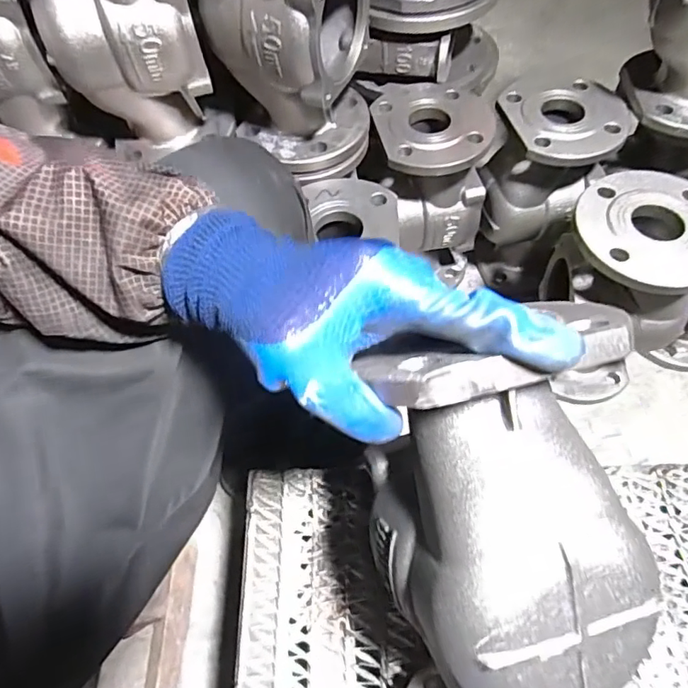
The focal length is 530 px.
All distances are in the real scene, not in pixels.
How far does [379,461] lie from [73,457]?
18.7 cm

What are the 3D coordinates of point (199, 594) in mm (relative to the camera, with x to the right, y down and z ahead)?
(-173, 300, 635)

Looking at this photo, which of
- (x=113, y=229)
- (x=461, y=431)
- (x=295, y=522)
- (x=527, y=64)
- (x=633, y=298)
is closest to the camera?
(x=113, y=229)

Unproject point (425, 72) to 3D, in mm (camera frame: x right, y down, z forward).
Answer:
(107, -355, 693)

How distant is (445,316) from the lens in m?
0.228

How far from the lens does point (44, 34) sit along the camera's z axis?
500 millimetres

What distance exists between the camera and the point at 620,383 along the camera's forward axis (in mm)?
736

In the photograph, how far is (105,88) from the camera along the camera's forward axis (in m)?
0.544

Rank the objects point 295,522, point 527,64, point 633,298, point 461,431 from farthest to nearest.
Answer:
1. point 527,64
2. point 633,298
3. point 295,522
4. point 461,431

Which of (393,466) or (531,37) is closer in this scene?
(393,466)

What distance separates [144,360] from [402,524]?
175 mm

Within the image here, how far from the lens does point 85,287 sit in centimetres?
25.6

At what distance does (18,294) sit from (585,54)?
46.04 inches

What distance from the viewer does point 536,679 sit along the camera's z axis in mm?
244

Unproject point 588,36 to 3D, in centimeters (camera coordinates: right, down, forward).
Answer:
(50.6, -63.7, 109.7)

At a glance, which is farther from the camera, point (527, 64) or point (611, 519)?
point (527, 64)

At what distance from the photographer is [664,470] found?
48.8cm

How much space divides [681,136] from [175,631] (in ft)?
2.626

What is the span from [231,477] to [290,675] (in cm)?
29.2

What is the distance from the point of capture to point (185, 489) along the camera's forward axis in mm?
375

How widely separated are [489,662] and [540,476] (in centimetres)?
8.6

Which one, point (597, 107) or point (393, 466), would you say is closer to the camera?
point (393, 466)

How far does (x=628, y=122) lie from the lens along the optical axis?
2.084 feet
